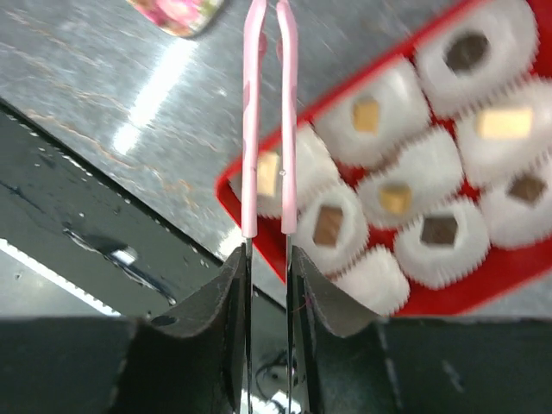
<question>If the right side of the image is trimmed away right up to the gripper, is the dark square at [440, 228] removed?</question>
<answer>yes</answer>
<question>With sorted(objs, key=lambda o: o.x), would the dark square appear before or after a detection at the image's centre column?</question>
<answer>after</answer>
<question>After a pan to centre the tray at [504, 271] that stops halfway, on which side of centre does the tray at [504, 271] remain, right or left?</question>
<answer>right</answer>
